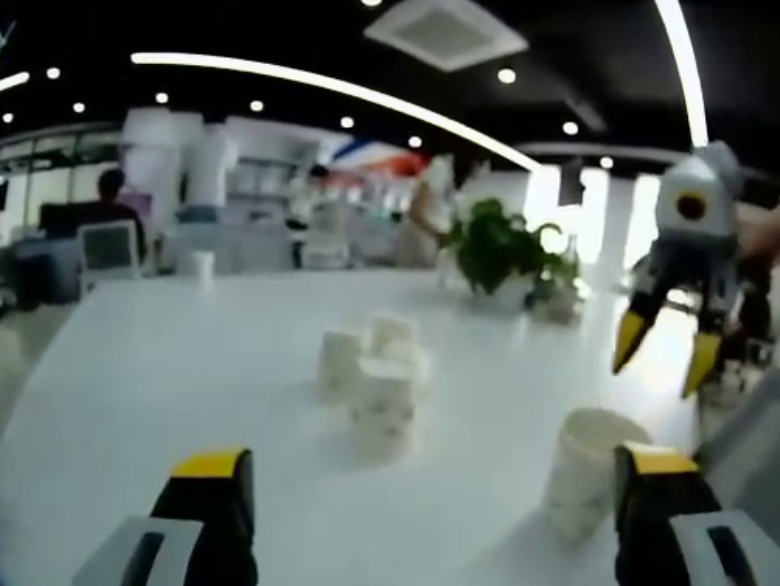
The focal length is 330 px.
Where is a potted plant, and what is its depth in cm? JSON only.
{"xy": [504, 261], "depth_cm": 83.6}
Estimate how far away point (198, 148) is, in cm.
168.7
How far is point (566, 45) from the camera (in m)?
2.059
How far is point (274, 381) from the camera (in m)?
0.382
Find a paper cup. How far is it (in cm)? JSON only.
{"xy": [580, 484], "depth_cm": 17.7}
